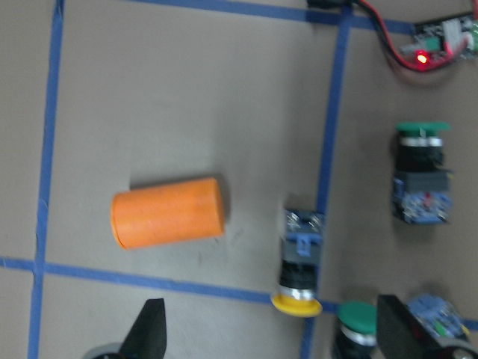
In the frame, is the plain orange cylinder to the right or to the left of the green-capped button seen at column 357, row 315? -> left
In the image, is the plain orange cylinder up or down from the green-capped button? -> up
